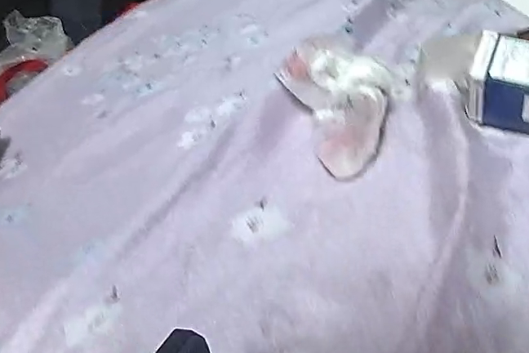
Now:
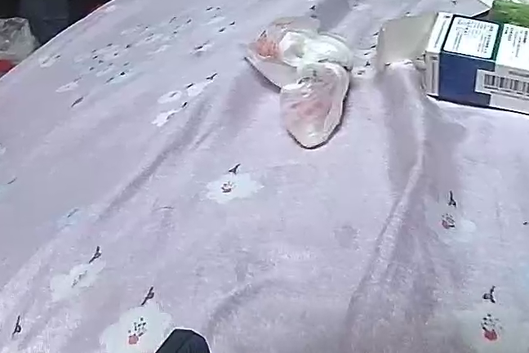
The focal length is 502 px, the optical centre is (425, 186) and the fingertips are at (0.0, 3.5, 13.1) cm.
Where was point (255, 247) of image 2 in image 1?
[281, 296]
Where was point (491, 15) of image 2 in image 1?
out of view
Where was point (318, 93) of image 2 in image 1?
[353, 121]
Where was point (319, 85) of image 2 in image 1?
[354, 113]
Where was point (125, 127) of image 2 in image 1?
[150, 148]
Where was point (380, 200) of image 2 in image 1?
[419, 245]
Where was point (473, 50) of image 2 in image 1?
[521, 76]
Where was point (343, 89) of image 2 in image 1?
[380, 115]
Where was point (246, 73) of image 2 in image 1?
[277, 93]
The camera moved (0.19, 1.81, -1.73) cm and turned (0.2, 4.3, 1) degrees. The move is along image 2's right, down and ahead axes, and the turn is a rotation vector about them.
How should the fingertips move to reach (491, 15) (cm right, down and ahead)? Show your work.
Match in image 1: out of view, so can't triangulate
Depth by eye ≈ 27.3 cm
Right of the camera ≈ 3.8 cm
Down from the camera ≈ -9.8 cm
From the fingertips = (right, down, depth) - fingertips = (3.8, -9.8, 27.3) - (0.0, 3.5, 13.1) = (3.8, -13.3, 14.2) cm
Between the fingers? no
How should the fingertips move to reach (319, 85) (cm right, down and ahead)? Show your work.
Match in image 1: (354, 113)
Lens distortion: too large to triangulate
Depth by eye ≈ 24.2 cm
Right of the camera ≈ -5.3 cm
Down from the camera ≈ -5.0 cm
From the fingertips = (right, down, depth) - fingertips = (-5.3, -5.0, 24.2) - (0.0, 3.5, 13.1) = (-5.3, -8.5, 11.1) cm
Between the fingers? no
